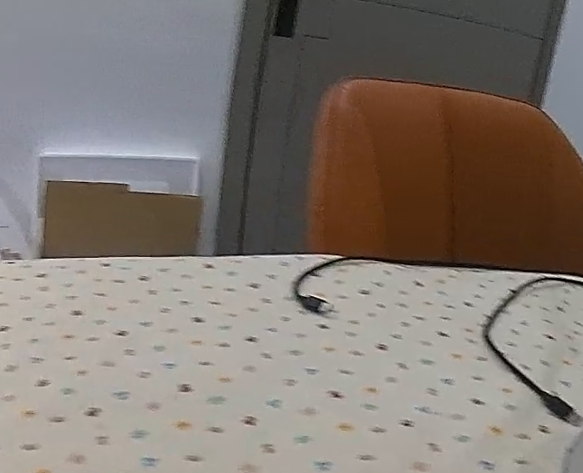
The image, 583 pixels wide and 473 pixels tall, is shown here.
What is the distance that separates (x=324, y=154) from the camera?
0.617 meters

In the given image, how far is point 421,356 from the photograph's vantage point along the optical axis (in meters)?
0.413

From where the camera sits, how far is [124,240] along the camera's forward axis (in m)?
1.676

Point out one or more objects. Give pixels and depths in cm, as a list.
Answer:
- dotted cloth (58,385): 34.6 cm

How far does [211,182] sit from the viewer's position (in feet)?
5.702

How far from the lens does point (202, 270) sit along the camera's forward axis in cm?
51.4

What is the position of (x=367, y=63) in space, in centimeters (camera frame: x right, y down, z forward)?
(19.0, -48.0, 166.6)

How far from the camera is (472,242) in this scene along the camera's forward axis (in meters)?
0.761

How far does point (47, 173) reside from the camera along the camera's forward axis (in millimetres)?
1642

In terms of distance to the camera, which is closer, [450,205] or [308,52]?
[450,205]

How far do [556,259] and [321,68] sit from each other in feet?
3.441

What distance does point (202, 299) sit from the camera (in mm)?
469

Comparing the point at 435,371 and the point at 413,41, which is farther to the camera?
the point at 413,41

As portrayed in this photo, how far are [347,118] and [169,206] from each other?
1097mm

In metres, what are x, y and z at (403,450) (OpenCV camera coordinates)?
(0.058, 0.113, 0.312)

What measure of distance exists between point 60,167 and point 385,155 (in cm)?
123.1

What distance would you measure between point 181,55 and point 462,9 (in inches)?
30.34
